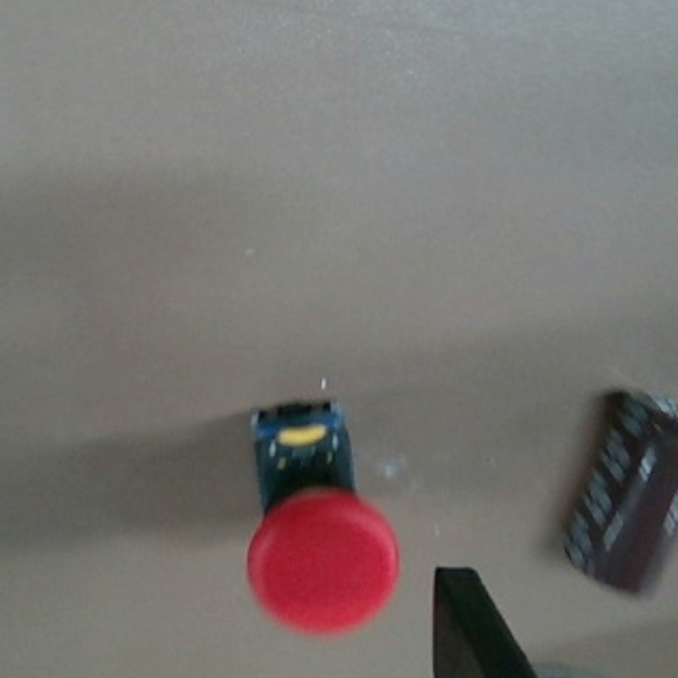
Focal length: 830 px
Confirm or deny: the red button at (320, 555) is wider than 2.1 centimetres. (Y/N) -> Y
